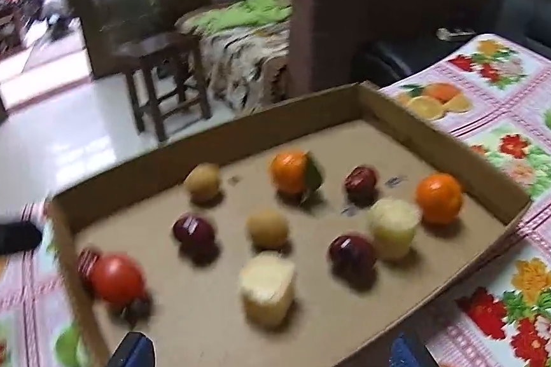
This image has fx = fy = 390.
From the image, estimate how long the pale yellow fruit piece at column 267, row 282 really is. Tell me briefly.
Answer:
around 42 mm
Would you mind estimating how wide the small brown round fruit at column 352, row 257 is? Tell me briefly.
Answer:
Maybe 28 mm.
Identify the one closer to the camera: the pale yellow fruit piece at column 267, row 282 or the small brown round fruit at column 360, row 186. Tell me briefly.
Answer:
the pale yellow fruit piece
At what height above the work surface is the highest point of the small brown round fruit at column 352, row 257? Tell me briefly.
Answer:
It reaches 25 mm.
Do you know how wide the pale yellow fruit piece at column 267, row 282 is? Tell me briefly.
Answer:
Maybe 30 mm.
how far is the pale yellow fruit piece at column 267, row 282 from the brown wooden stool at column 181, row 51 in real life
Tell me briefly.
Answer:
1826 mm or so.
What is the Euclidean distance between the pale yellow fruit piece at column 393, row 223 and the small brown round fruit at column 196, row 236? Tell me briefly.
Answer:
Best guess: 124 mm.
